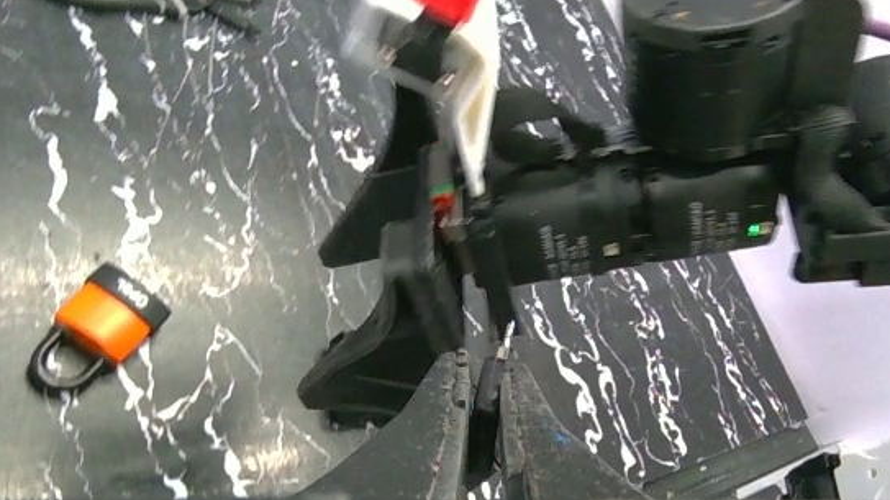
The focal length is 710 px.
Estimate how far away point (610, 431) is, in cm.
62.6
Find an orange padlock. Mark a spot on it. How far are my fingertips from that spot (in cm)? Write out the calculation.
Where the fingertips would meet: at (483, 376), depth ≈ 14.9 cm
Orange padlock: at (115, 313), depth ≈ 38.7 cm
Ahead = object depth − fingertip depth = 38.7 − 14.9 = 23.8 cm
Right of the fingertips ≈ -20.6 cm
Down from the fingertips ≈ -0.6 cm
Distance = √(ahead² + right² + down²) = √(23.8² + (-20.6)² + (-0.6)²) = 31.5 cm
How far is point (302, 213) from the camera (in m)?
0.527
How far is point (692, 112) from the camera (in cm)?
21.9
